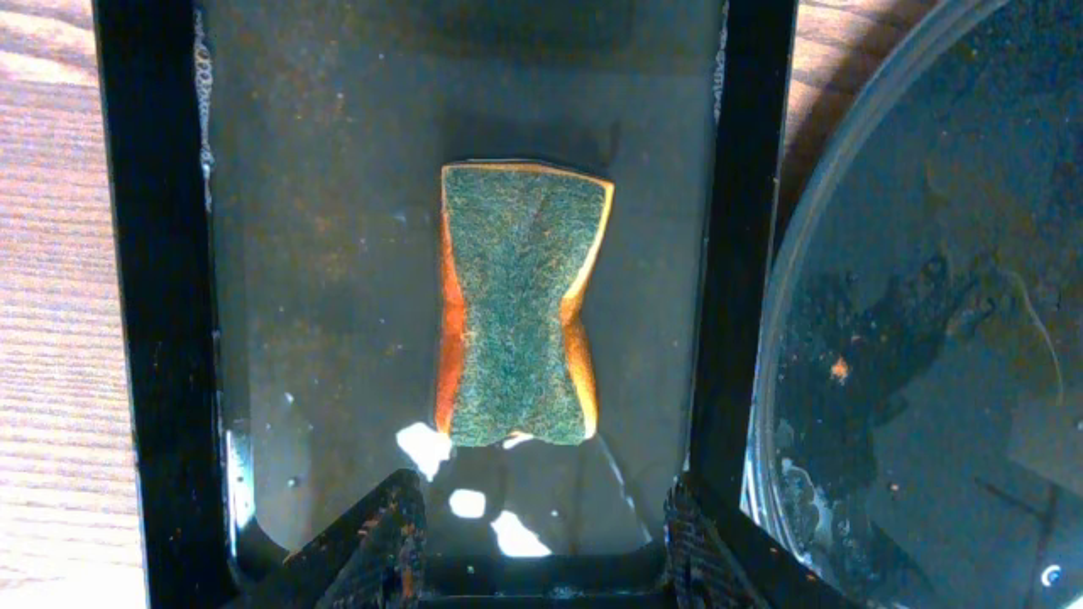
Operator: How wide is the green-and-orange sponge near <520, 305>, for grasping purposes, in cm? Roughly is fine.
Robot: The green-and-orange sponge near <520, 305>: about 4cm.
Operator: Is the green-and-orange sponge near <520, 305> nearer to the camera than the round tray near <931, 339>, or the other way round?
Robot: The green-and-orange sponge is closer to the camera.
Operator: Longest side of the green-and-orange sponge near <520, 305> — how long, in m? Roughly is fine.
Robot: About 0.09m.
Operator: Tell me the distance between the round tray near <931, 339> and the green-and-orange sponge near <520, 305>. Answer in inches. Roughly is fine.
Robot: roughly 7in
